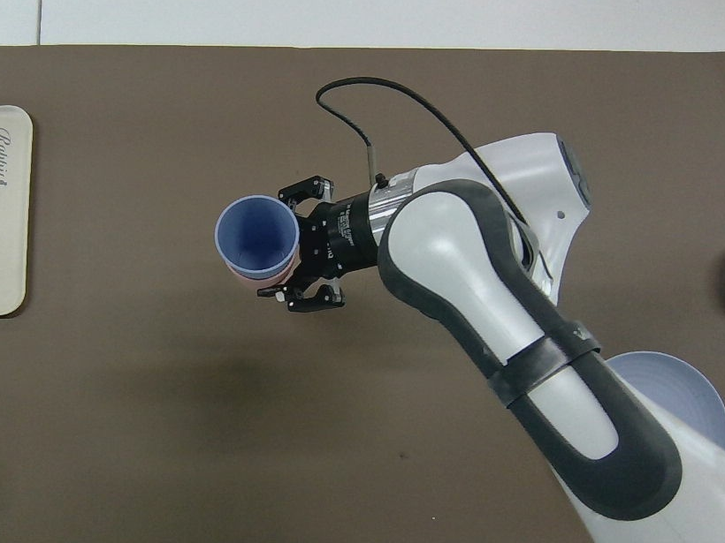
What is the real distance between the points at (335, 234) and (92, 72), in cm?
52.4
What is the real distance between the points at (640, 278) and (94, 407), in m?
0.79
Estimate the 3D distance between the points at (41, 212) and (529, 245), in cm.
68.9
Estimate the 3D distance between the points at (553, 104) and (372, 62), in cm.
27.3
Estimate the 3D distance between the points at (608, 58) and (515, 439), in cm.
57.7
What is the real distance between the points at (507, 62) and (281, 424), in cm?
62.7
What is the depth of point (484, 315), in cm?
39.3
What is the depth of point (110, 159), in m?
0.88
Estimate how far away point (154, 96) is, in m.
0.89
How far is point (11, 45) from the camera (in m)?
0.90
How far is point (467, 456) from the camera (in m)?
0.84
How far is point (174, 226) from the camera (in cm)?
87.5
